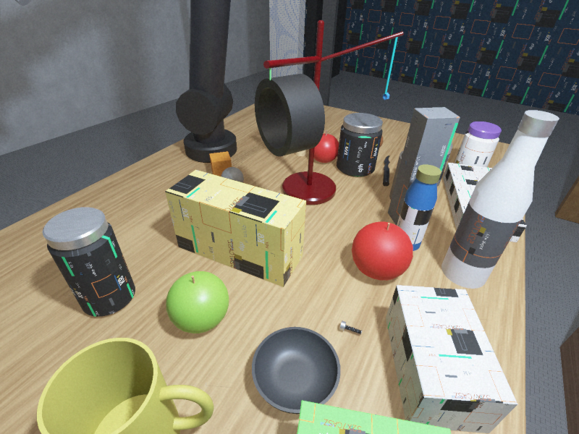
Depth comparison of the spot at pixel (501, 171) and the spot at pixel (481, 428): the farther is the spot at pixel (501, 171).
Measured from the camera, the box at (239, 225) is 41.6 cm away.
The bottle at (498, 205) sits 37.5 cm from the camera.
